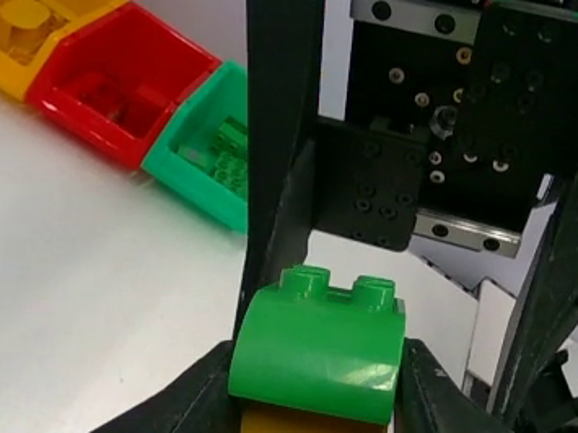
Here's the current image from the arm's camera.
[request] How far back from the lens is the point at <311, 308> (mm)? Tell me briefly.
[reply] 123 millimeters or so.
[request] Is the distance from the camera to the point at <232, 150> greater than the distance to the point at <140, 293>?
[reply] yes
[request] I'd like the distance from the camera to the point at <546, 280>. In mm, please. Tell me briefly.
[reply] Somewhere near 172 millimeters.
